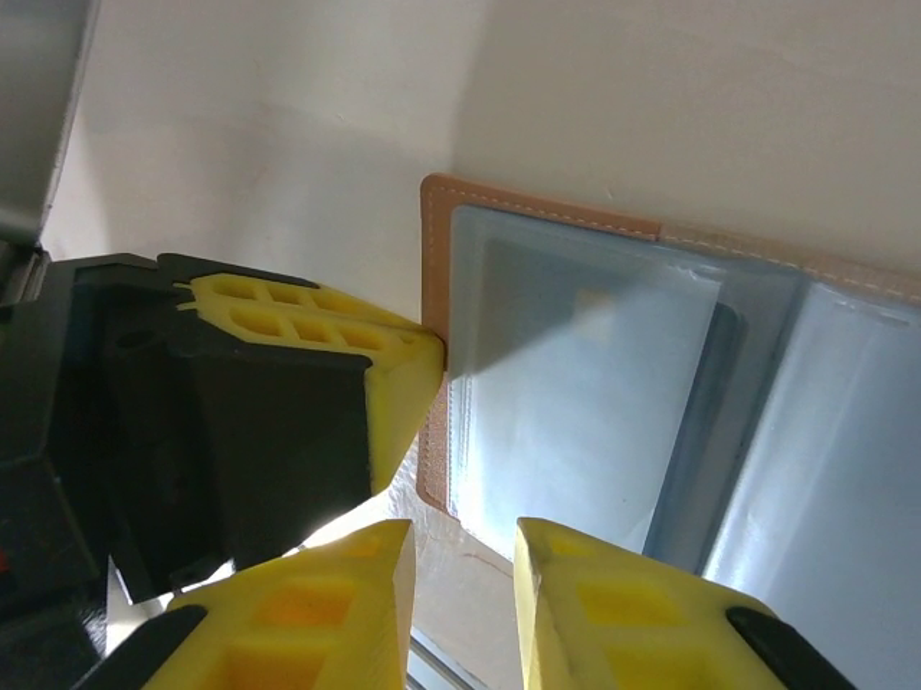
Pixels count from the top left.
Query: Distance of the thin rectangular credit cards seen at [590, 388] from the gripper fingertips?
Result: around 4.5 cm
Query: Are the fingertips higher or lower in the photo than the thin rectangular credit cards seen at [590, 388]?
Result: lower
